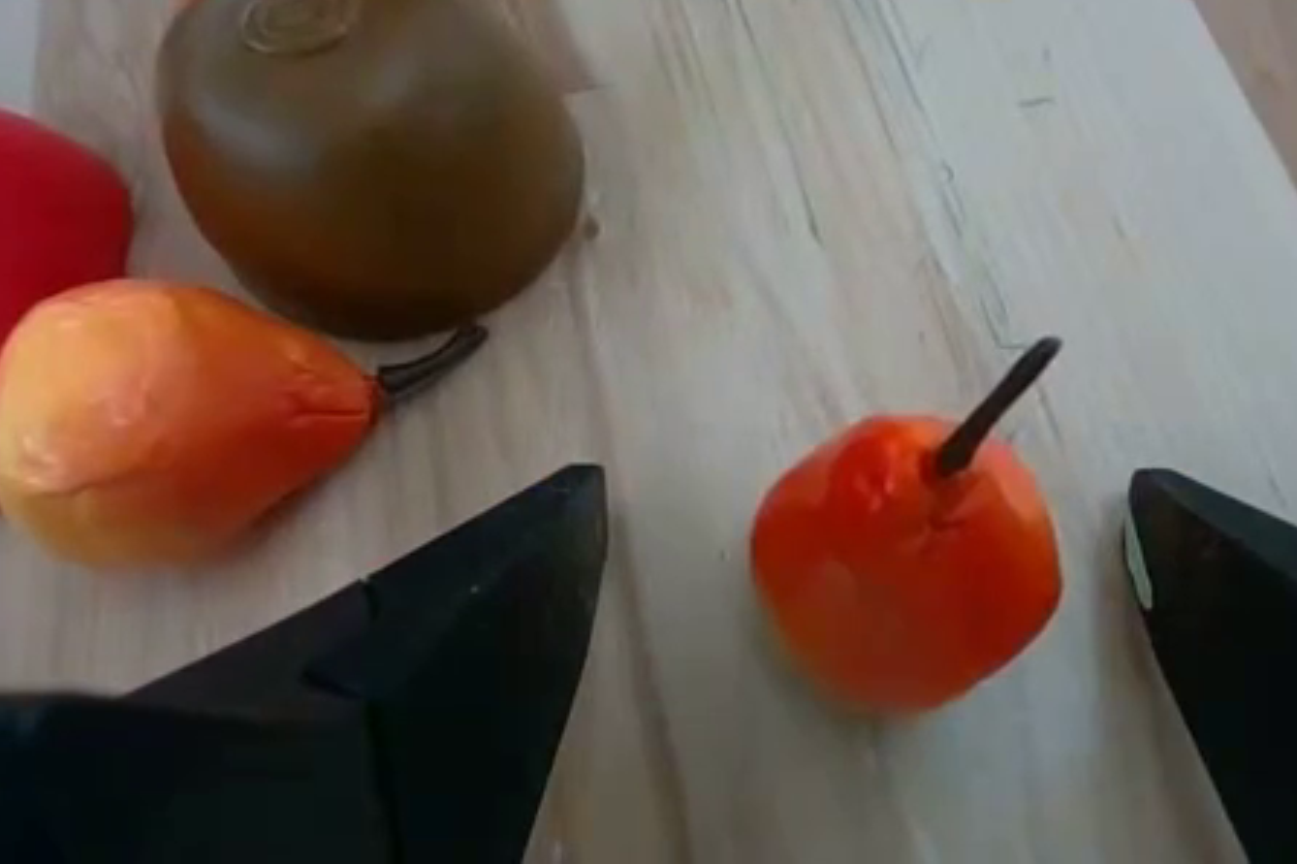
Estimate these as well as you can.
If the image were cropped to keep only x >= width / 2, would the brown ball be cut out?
yes
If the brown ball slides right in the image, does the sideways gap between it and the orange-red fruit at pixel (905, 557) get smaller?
yes
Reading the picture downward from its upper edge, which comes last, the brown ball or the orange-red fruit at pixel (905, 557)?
the orange-red fruit
